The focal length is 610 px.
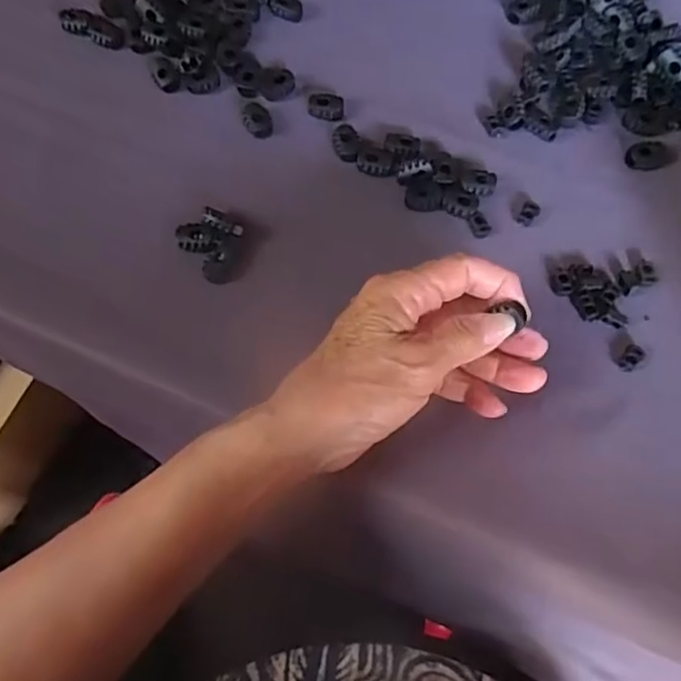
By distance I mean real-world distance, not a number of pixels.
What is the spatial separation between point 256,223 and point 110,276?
0.105 metres

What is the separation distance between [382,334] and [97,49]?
1.010 ft

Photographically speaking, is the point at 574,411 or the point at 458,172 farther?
the point at 458,172

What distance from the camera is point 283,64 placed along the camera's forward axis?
1.350ft

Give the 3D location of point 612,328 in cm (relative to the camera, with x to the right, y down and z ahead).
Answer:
(15.2, -0.6, 34.3)

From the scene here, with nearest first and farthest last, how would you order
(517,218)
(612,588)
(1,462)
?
(612,588) → (517,218) → (1,462)

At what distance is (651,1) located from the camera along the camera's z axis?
43.0 centimetres

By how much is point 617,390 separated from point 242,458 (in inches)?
8.21

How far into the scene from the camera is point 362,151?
37.5cm

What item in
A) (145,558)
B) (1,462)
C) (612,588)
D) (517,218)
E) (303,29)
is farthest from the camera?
(1,462)

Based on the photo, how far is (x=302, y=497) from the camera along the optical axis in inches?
11.43

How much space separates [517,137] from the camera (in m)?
0.385

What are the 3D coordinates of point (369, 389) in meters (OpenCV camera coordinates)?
(0.012, 0.021, 0.257)

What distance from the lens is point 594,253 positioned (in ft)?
1.183

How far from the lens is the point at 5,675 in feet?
0.808

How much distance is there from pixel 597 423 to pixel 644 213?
135 mm

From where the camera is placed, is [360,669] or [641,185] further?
[641,185]

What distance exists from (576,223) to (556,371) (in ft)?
0.308

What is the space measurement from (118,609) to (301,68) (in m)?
0.341

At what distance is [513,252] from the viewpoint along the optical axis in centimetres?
36.1

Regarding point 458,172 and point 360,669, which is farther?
point 458,172

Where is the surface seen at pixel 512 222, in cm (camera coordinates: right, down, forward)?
(10.3, -7.1, 36.6)

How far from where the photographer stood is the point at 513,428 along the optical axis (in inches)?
12.84
